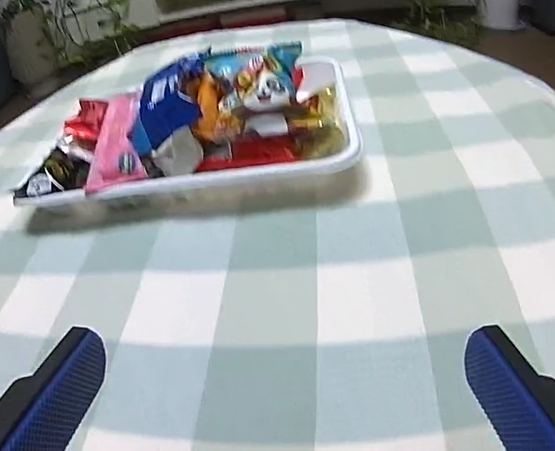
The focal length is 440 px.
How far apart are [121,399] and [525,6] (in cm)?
246.3

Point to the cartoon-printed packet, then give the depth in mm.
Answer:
(257, 83), 296 mm

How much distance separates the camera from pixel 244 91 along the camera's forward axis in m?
0.307

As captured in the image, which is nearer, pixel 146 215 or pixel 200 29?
pixel 146 215

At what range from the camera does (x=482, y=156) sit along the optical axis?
29.3 centimetres

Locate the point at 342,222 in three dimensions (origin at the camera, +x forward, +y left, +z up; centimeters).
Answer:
(26.9, -4.0, 0.2)

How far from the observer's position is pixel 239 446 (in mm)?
168

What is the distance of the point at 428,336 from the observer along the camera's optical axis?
0.641 feet

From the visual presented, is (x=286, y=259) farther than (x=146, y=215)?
No

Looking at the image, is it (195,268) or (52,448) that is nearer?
(52,448)

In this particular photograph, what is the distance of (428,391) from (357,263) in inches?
3.43

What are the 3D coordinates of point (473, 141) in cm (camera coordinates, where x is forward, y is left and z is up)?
(30.9, -15.0, 6.4)

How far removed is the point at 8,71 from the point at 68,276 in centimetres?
251.9

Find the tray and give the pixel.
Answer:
(339, 155)

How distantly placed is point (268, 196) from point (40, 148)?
0.989 feet

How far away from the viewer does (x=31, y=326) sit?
23.7 cm

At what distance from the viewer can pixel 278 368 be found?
197 millimetres

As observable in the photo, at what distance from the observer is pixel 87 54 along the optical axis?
201.9cm

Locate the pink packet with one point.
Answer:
(116, 146)

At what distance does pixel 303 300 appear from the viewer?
0.227m
